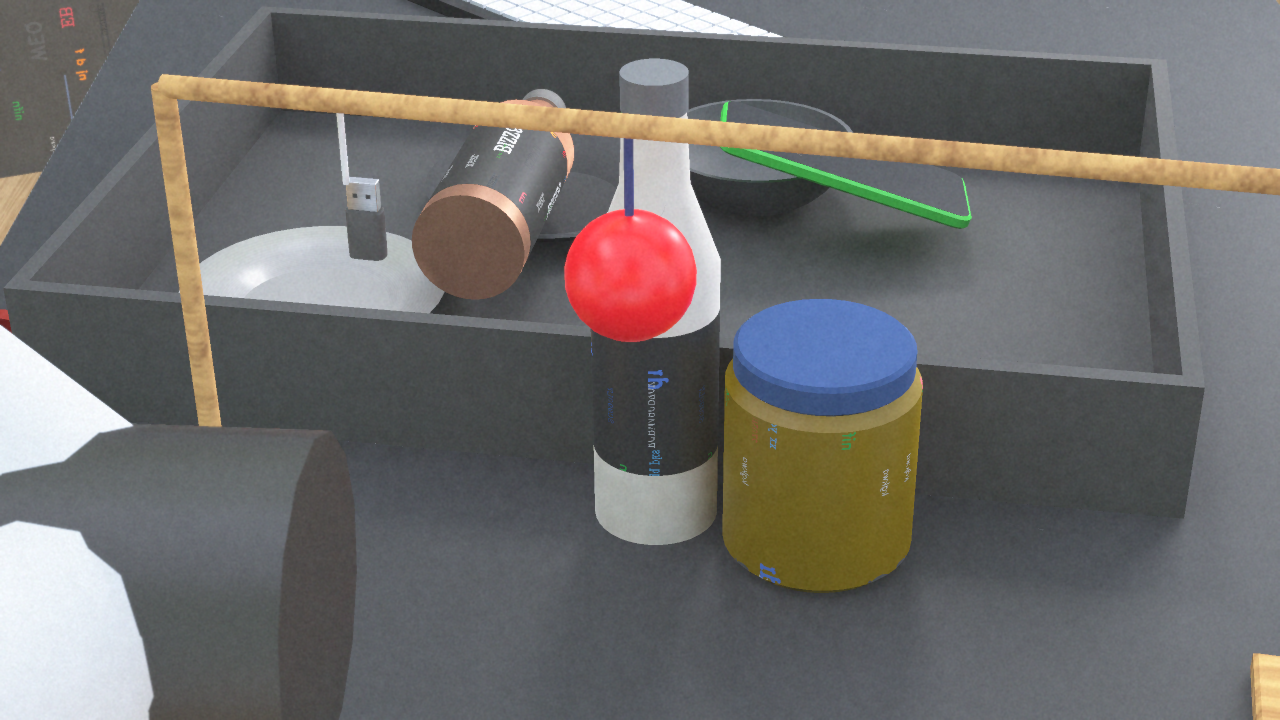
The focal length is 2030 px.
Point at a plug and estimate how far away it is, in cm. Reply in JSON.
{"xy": [365, 220], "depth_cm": 77.2}
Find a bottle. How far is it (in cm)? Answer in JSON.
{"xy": [492, 205], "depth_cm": 109.9}
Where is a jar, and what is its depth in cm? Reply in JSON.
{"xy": [821, 445], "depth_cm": 88.9}
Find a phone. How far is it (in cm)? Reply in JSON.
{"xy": [861, 176], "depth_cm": 118.5}
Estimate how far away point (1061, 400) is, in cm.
96.5
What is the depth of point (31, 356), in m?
0.46
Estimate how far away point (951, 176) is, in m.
1.23
